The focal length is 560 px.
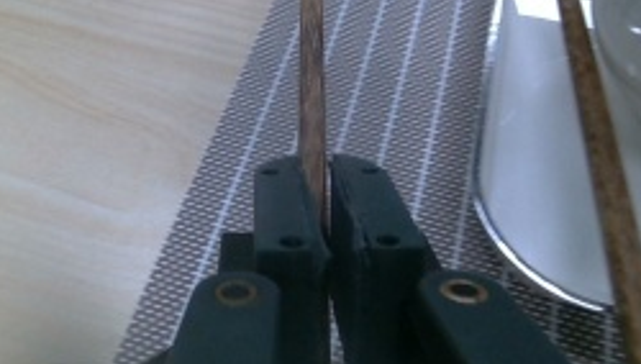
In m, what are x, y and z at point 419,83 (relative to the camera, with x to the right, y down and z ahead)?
(0.031, -0.031, 0.180)

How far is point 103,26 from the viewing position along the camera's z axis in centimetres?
18.9

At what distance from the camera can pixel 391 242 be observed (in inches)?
3.15

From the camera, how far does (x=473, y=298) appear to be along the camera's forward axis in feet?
0.236

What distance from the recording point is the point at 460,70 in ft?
0.601

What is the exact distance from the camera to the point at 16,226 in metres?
0.151

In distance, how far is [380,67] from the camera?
18.2 cm

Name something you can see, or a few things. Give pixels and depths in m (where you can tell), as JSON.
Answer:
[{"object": "white plate", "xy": [542, 234], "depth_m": 0.153}, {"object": "dark brown chopstick", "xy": [311, 16]}]

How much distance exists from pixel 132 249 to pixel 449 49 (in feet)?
0.390

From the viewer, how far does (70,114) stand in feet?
0.558

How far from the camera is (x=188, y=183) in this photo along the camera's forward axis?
160 mm

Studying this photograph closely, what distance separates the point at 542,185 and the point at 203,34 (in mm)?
117

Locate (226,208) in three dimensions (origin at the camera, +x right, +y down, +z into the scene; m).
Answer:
(-0.026, 0.008, 0.155)

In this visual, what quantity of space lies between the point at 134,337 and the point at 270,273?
0.251 ft

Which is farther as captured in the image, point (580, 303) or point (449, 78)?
point (449, 78)

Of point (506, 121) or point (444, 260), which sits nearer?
point (444, 260)

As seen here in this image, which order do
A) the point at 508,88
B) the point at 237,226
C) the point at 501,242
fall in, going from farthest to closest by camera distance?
the point at 508,88 > the point at 237,226 > the point at 501,242

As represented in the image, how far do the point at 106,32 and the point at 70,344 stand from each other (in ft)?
0.355
